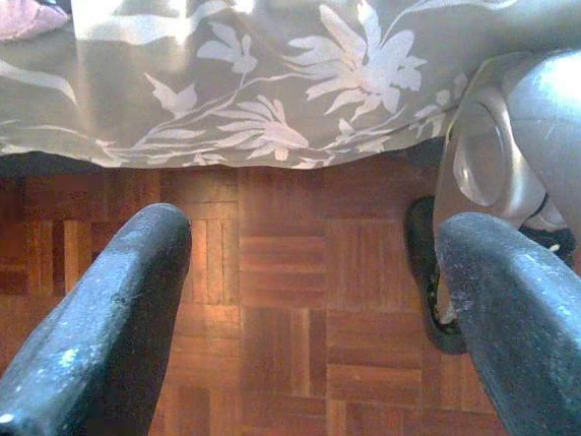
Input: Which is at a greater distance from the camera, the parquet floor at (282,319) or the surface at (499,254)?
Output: the parquet floor at (282,319)
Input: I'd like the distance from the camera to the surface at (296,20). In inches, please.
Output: 7.2 in
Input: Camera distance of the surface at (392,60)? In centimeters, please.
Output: 21.0 cm
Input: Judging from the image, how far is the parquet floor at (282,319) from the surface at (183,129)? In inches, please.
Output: 17.3 in
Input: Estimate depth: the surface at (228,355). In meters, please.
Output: 0.676 m
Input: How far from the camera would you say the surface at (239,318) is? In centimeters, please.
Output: 66.8 cm
